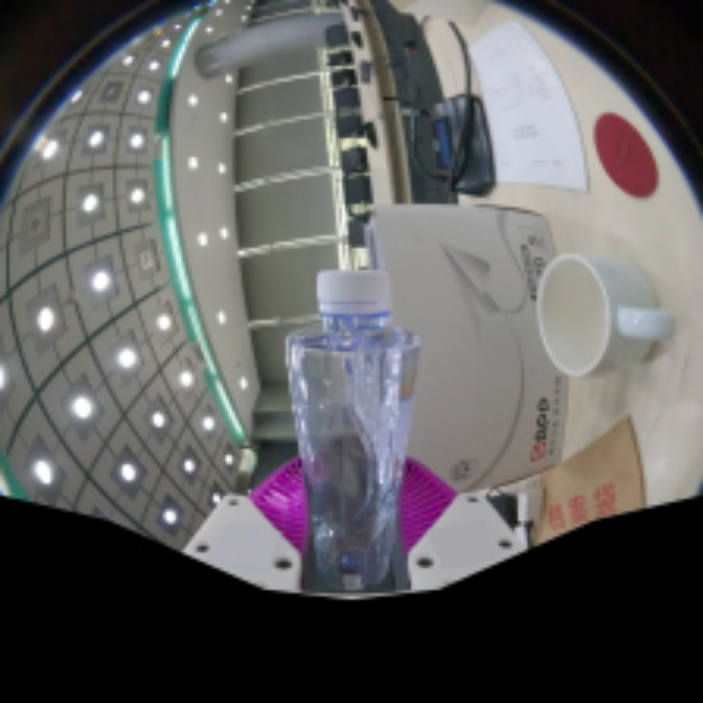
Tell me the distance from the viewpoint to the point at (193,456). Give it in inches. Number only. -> 101.8
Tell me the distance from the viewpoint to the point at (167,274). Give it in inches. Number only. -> 98.9
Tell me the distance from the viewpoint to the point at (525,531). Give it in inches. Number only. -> 10.7
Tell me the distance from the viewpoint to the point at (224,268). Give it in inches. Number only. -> 157.2
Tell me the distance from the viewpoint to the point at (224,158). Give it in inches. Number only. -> 141.5
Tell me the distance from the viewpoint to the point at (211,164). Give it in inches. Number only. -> 125.1
